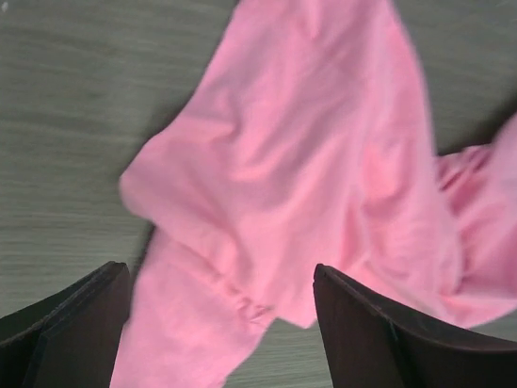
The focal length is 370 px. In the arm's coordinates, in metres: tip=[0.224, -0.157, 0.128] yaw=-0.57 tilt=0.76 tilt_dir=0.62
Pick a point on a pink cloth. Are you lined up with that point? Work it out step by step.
Pink cloth: at (296, 164)
Spot straight below the gripper: (170, 229)
Offset right in the picture ≈ 0.079 m
Offset up in the picture ≈ 0.042 m
Picture right, in the arm's axes = (cos(yaw), sin(yaw)) = (cos(-0.57), sin(-0.57)) = (0.842, -0.540)
Picture up, in the arm's axes = (-sin(yaw), cos(yaw)) = (0.540, 0.842)
Move = offset right × picture right + offset up × picture up = 0.079 × (0.842, -0.540) + 0.042 × (0.540, 0.842) = (0.089, -0.007) m
Goal = tip + move = (0.224, -0.157) + (0.089, -0.007) = (0.313, -0.164) m
Distance to move = √(0.089² + (-0.007)²) = 0.089 m
Lined up (within 0.02 m)? 0.089 ≥ 0.02, so no
